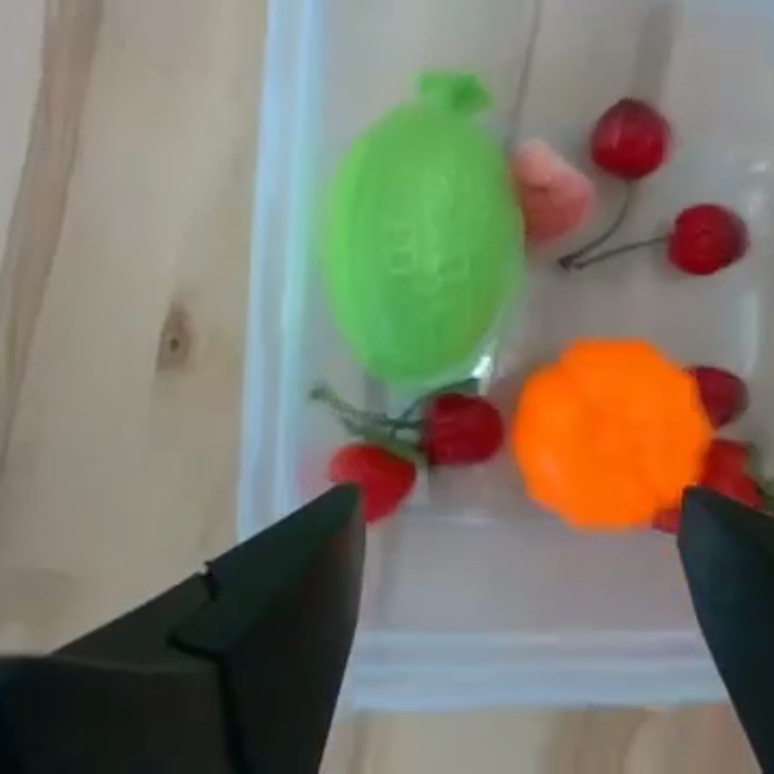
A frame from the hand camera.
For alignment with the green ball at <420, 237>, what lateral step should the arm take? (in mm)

20 mm to the left or so.

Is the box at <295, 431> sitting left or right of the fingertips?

My answer: left.

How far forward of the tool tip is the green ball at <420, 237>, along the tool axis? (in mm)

61 mm more.

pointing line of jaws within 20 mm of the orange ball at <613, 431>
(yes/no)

no

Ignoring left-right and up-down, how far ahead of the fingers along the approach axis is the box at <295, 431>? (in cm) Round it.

Close to 3 cm.

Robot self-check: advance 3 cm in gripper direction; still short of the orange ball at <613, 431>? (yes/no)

yes

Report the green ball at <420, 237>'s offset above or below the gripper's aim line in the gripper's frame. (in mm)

Go 35 mm up.

